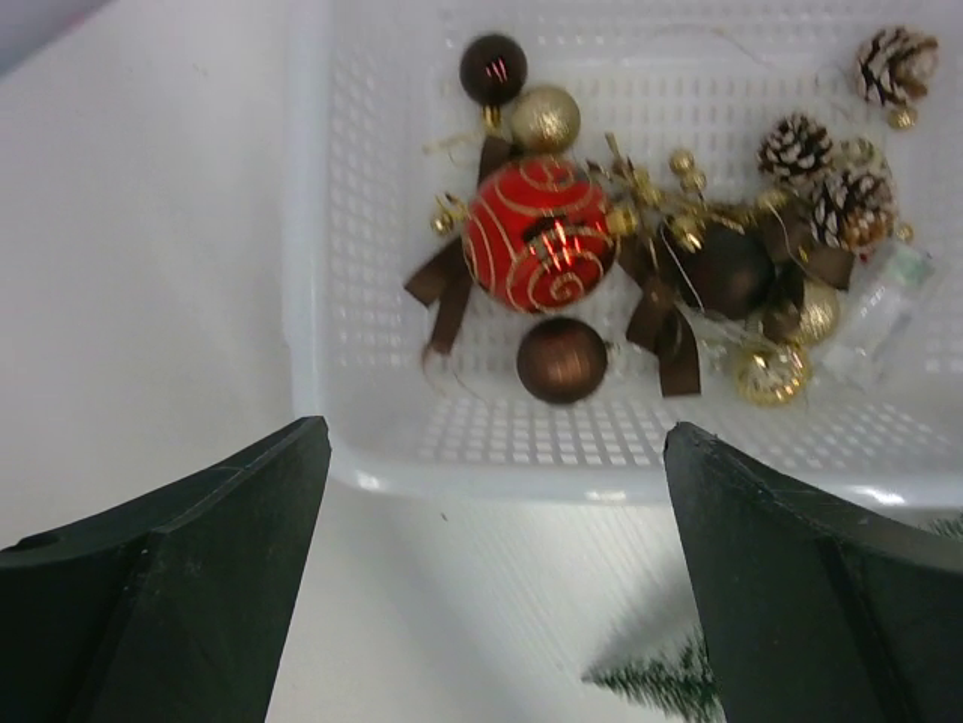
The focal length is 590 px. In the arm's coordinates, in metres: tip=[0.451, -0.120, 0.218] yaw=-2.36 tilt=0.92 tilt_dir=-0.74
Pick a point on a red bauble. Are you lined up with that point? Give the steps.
Red bauble: pixel (539, 241)
Spot straight below the gripper: (516, 413)
Error right in the image ≈ 0.012 m
Error up in the image ≈ 0.079 m
Image right, in the arm's axes = (cos(yaw), sin(yaw)) = (cos(-2.36), sin(-2.36)) = (-0.710, -0.704)
Image up, in the arm's axes = (-sin(yaw), cos(yaw)) = (0.704, -0.710)
Move = error right · image right + error up · image up = 0.012 · (-0.710, -0.704) + 0.079 · (0.704, -0.710) = (0.047, -0.065) m
Goal = tip + move = (0.451, -0.120) + (0.047, -0.065) = (0.498, -0.185) m
Distance to move = √(0.047² + (-0.065)²) = 0.080 m
Lined up (within 0.02 m)? 0.080 ≥ 0.02, so no
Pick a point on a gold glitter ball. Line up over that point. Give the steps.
Gold glitter ball: pixel (546, 116)
Spot straight below the gripper: (516, 413)
Error right in the image ≈ 0.017 m
Error up in the image ≈ 0.152 m
Image right, in the arm's axes = (cos(yaw), sin(yaw)) = (cos(-2.36), sin(-2.36)) = (-0.710, -0.704)
Image up, in the arm's axes = (-sin(yaw), cos(yaw)) = (0.704, -0.710)
Move = error right · image right + error up · image up = 0.017 · (-0.710, -0.704) + 0.152 · (0.704, -0.710) = (0.095, -0.120) m
Goal = tip + move = (0.451, -0.120) + (0.095, -0.120) = (0.546, -0.240) m
Distance to move = √(0.095² + (-0.120)²) = 0.153 m
Lined up before moving (within 0.02 m)? 0.153 ≥ 0.02, so no
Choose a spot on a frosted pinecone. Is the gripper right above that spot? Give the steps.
Frosted pinecone: pixel (897, 61)
Spot straight below the gripper: (516, 413)
Error right in the image ≈ 0.194 m
Error up in the image ≈ 0.178 m
Image right, in the arm's axes = (cos(yaw), sin(yaw)) = (cos(-2.36), sin(-2.36)) = (-0.710, -0.704)
Image up, in the arm's axes = (-sin(yaw), cos(yaw)) = (0.704, -0.710)
Move = error right · image right + error up · image up = 0.194 · (-0.710, -0.704) + 0.178 · (0.704, -0.710) = (-0.012, -0.263) m
Goal = tip + move = (0.451, -0.120) + (-0.012, -0.263) = (0.439, -0.383) m
Distance to move = √((-0.012)² + (-0.263)²) = 0.263 m
Lined up (within 0.02 m)? 0.263 ≥ 0.02, so no
